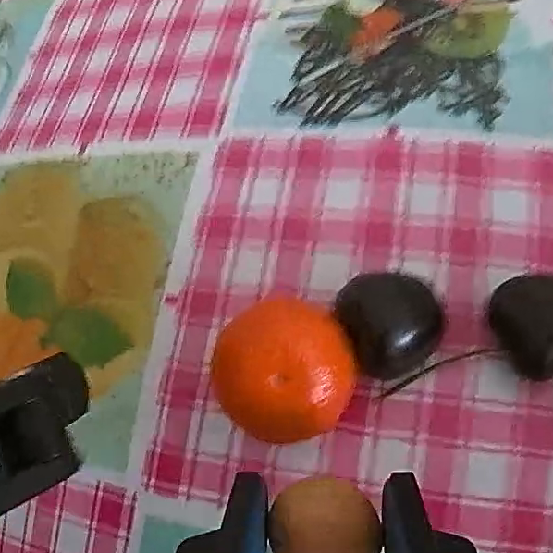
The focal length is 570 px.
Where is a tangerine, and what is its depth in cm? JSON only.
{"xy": [282, 362], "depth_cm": 13.7}
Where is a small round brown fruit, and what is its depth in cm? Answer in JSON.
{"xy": [323, 520], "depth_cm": 11.3}
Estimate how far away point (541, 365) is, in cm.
13.8
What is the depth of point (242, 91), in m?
0.199
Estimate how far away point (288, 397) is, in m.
0.137
